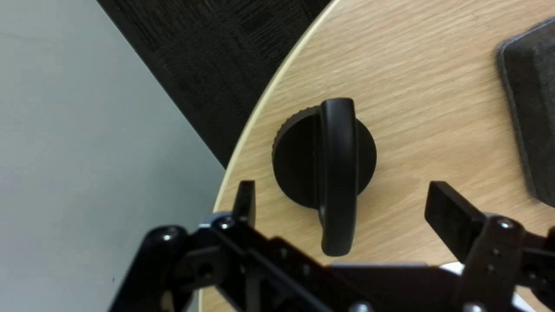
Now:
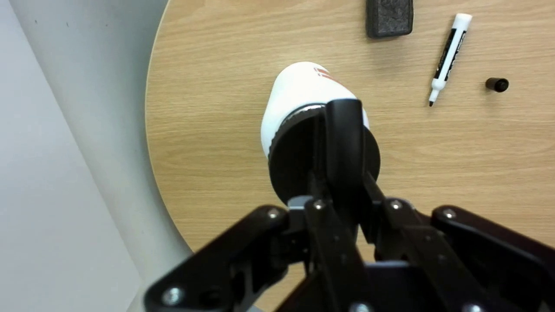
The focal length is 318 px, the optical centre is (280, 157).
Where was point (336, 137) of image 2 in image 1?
moved
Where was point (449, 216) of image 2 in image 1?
on the gripper
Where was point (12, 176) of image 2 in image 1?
out of view
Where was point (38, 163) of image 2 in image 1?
out of view
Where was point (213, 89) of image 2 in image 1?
out of view
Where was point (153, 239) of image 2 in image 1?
out of view
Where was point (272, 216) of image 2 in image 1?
on the gripper
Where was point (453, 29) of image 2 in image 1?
out of view
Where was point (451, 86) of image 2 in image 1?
out of view
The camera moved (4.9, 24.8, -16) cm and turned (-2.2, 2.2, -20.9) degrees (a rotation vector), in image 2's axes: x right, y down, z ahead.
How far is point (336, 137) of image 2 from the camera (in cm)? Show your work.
Match in image 1: it moved, so can't triangulate
Depth ~ 14.5 cm
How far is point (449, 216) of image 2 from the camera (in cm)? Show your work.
Match in image 1: it moves with the camera, so can't triangulate
Depth ~ 11.8 cm
